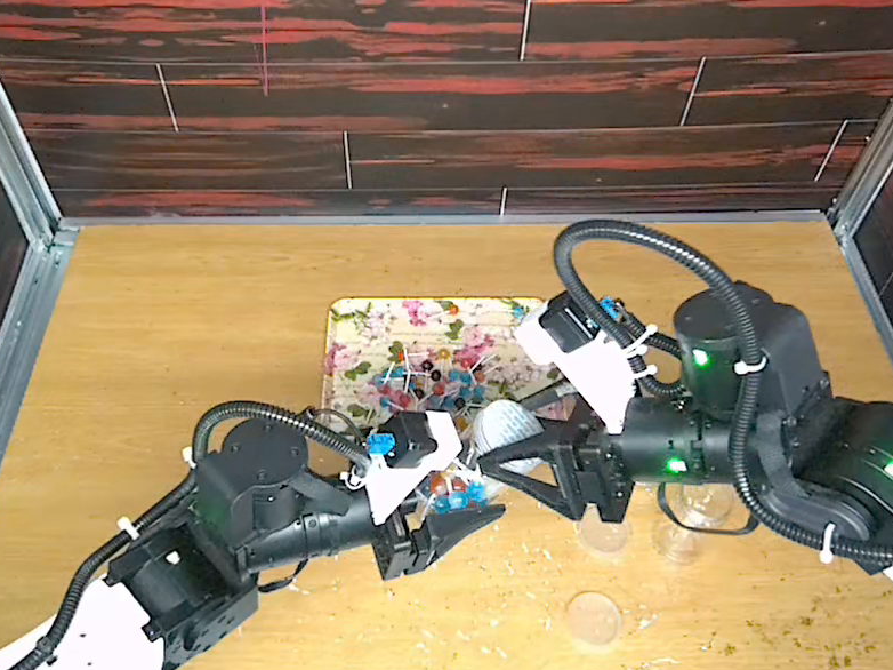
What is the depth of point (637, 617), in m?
0.87
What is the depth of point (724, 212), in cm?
122.3
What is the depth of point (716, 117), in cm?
110.1
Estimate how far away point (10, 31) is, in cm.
99.5
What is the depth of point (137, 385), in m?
1.04
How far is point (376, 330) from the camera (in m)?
1.09
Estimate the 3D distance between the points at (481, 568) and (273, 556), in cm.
37.1
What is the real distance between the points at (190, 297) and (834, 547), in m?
0.87
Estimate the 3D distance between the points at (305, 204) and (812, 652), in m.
0.84
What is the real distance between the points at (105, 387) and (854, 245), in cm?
107.6
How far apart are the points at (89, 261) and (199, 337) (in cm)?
23.1
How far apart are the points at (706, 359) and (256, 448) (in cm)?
28.4
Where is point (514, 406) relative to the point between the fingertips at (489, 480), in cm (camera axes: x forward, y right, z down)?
-4.2, 1.4, -6.4
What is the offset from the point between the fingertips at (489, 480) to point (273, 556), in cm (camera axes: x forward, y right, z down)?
-7.5, -16.0, 3.7
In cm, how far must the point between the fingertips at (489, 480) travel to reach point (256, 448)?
20.7
